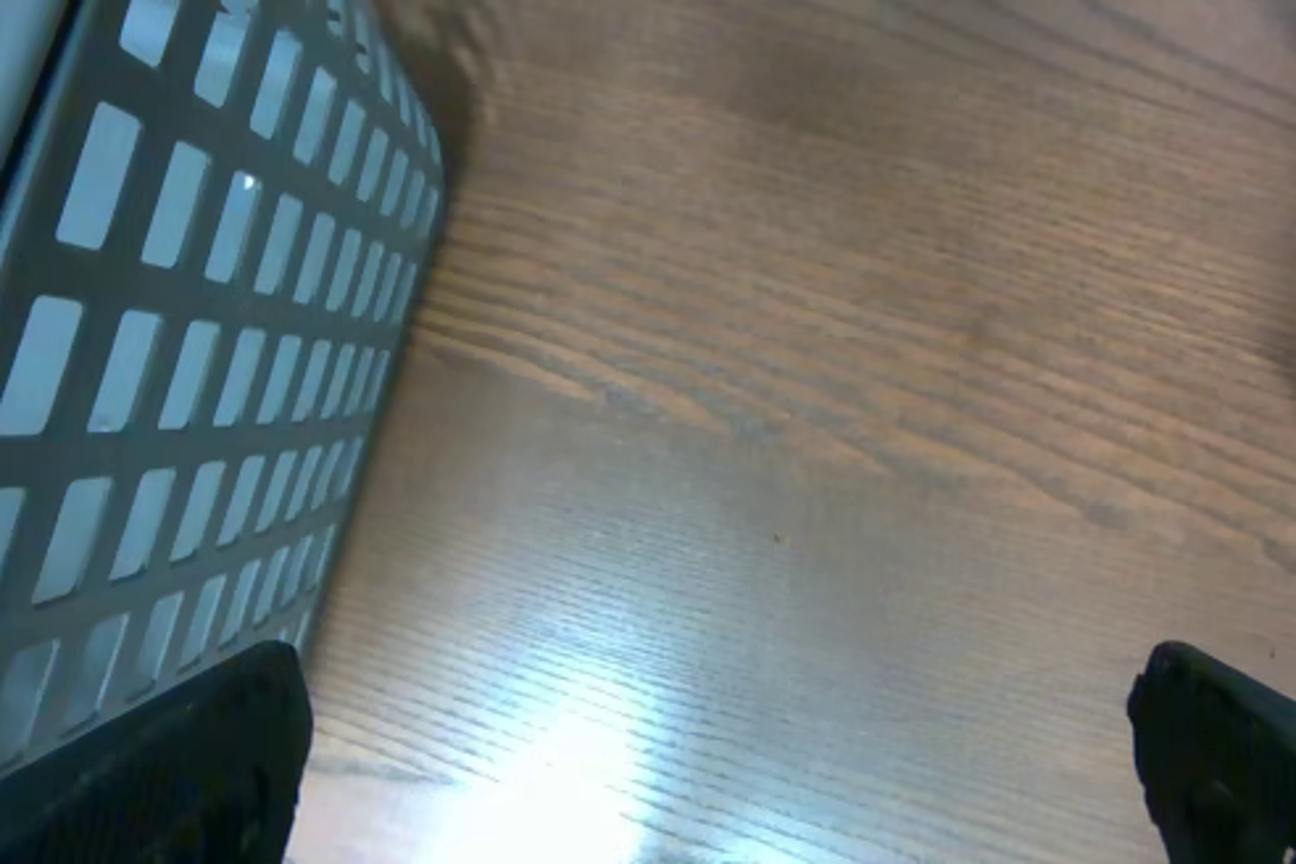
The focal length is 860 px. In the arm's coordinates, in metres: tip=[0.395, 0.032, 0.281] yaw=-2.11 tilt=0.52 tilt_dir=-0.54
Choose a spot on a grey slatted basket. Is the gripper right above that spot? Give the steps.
Grey slatted basket: pixel (154, 298)
Where the gripper would land: (710, 510)
Error right in the picture: about -0.119 m
Error up in the picture: about 0.059 m
Picture right, in the arm's axes = (cos(yaw), sin(yaw)) = (cos(-2.11), sin(-2.11)) = (-0.513, -0.858)
Picture up, in the arm's axes = (-sin(yaw), cos(yaw)) = (0.858, -0.513)
Move = error right * picture right + error up * picture up = -0.119 * (-0.513, -0.858) + 0.059 * (0.858, -0.513) = (0.112, 0.072) m
New position = tip + move = (0.395, 0.032) + (0.112, 0.072) = (0.507, 0.104) m
Distance to move = sqrt(0.112^2 + 0.072^2) = 0.133 m
Lined up (within 0.02 m)? 0.133 >= 0.02, so no
